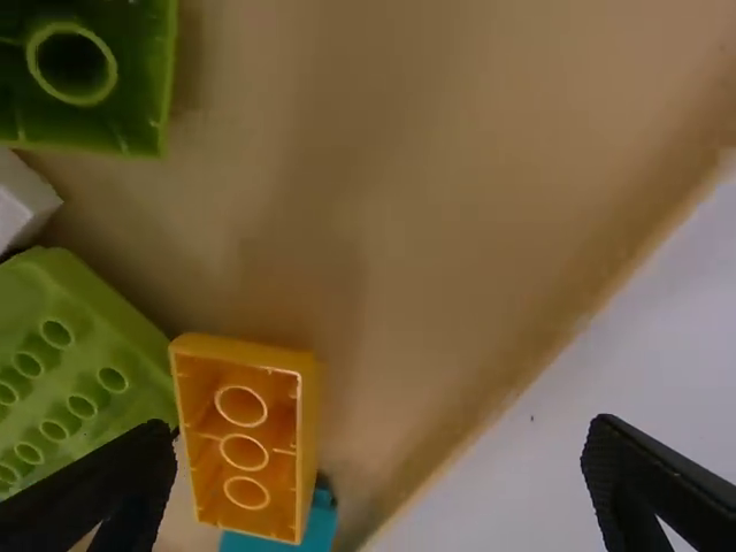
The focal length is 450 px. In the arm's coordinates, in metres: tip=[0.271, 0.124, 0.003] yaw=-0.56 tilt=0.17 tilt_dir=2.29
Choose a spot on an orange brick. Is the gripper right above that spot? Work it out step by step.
Orange brick: at (308, 454)
Spot straight below the gripper: (398, 361)
Offset right in the image ≈ -0.022 m
Offset up in the image ≈ -0.022 m
Image right, in the arm's axes = (cos(yaw), sin(yaw)) = (cos(-0.56), sin(-0.56)) = (0.847, -0.531)
Image up, in the arm's axes = (-sin(yaw), cos(yaw)) = (0.531, 0.847)
Move = offset right × image right + offset up × image up = -0.022 × (0.847, -0.531) + (-0.022) × (0.531, 0.847) = (-0.030, -0.007) m
New position = tip + move = (0.271, 0.124) + (-0.030, -0.007) = (0.241, 0.117) m
Length of the move = √((-0.030)² + (-0.007)²) = 0.031 m
Lined up (within 0.02 m)? 0.031 ≥ 0.02, so no
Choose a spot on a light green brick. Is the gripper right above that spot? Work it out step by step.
Light green brick: at (79, 361)
Spot straight below the gripper: (398, 361)
Offset right in the image ≈ -0.079 m
Offset up in the image ≈ 0.006 m
Image right, in the arm's axes = (cos(yaw), sin(yaw)) = (cos(-0.56), sin(-0.56)) = (0.847, -0.531)
Image up, in the arm's axes = (-sin(yaw), cos(yaw)) = (0.531, 0.847)
Move = offset right × image right + offset up × image up = -0.079 × (0.847, -0.531) + 0.006 × (0.531, 0.847) = (-0.064, 0.047) m
New position = tip + move = (0.271, 0.124) + (-0.064, 0.047) = (0.207, 0.171) m
Length of the move = √((-0.064)² + 0.047²) = 0.079 m
Lined up (within 0.02 m)? 0.079 ≥ 0.02, so no
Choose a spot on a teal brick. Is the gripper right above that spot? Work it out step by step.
Teal brick: at (324, 529)
Spot straight below the gripper: (398, 361)
Offset right in the image ≈ -0.021 m
Offset up in the image ≈ -0.057 m
Image right, in the arm's axes = (cos(yaw), sin(yaw)) = (cos(-0.56), sin(-0.56)) = (0.847, -0.531)
Image up, in the arm's axes = (-sin(yaw), cos(yaw)) = (0.531, 0.847)
Move = offset right × image right + offset up × image up = -0.021 × (0.847, -0.531) + (-0.057) × (0.531, 0.847) = (-0.048, -0.037) m
New position = tip + move = (0.271, 0.124) + (-0.048, -0.037) = (0.223, 0.087) m
Length of the move = √((-0.048)² + (-0.037)²) = 0.061 m
Lined up (within 0.02 m)? 0.061 ≥ 0.02, so no
